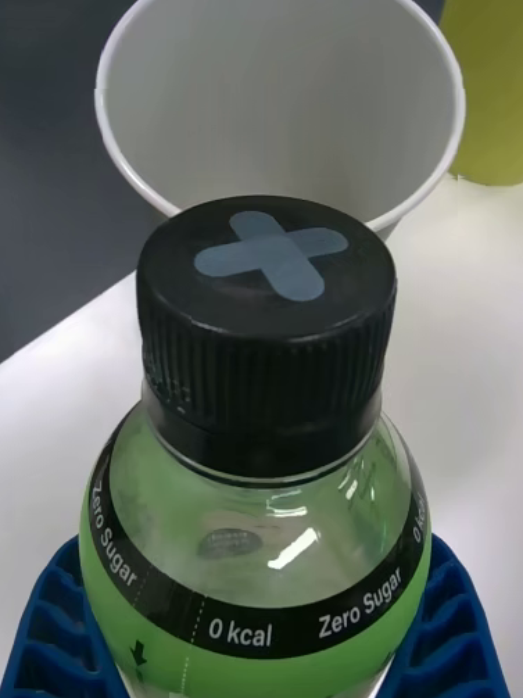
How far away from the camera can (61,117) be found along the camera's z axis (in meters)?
1.504

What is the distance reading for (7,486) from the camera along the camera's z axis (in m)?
0.449

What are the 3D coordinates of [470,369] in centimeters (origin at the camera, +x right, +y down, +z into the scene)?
(19.2, 1.9, 50.0)

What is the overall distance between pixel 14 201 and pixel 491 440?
1.352 meters

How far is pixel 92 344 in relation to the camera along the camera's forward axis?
493 mm

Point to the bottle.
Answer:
[260,536]

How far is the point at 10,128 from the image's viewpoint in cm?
148.7

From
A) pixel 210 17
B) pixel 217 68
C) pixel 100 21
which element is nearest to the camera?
pixel 210 17

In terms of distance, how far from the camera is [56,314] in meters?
1.332

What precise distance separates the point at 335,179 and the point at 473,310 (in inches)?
7.11

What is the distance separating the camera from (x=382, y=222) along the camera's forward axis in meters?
0.280

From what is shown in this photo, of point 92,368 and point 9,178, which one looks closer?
point 92,368

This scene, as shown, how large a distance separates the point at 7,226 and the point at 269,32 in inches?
47.82

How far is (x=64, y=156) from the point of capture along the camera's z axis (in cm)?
146.7

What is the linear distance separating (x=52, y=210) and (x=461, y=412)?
1.253 m

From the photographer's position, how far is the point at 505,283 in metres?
0.530

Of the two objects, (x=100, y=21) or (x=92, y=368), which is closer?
(x=92, y=368)

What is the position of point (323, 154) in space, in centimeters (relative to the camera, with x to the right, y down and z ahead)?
(5.4, -16.8, 47.4)
